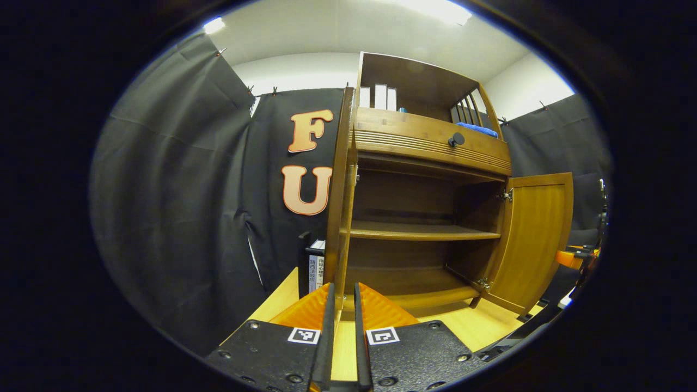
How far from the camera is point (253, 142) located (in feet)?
2.818

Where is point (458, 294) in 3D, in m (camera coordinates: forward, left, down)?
(0.434, -0.391, 0.392)

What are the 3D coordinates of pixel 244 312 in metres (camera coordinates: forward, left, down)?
(0.671, 0.606, 0.764)

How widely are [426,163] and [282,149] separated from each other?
794 mm

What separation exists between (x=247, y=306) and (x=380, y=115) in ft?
4.026

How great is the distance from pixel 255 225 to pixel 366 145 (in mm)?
804

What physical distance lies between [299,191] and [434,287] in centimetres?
84.1

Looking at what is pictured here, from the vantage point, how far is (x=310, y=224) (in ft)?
3.109

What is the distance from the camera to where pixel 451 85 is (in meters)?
0.533

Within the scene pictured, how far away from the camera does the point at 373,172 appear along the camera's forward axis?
2.400 feet

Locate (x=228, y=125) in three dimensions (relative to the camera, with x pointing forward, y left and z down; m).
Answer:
(0.697, 0.637, -0.439)

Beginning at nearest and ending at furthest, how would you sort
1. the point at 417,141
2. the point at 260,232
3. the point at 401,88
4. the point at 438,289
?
the point at 417,141 → the point at 438,289 → the point at 401,88 → the point at 260,232

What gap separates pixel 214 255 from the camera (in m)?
0.618

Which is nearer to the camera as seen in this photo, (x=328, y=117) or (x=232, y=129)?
(x=232, y=129)

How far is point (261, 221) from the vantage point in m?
0.894

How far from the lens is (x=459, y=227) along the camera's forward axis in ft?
1.925

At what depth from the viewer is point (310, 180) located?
933 mm

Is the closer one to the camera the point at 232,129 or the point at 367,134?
the point at 367,134

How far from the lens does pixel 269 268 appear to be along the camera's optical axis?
36.63 inches

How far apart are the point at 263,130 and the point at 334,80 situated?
1.975 ft

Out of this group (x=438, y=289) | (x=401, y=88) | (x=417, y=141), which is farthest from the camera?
(x=401, y=88)

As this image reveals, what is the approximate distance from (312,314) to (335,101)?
1.132m

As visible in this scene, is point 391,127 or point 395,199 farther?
point 395,199
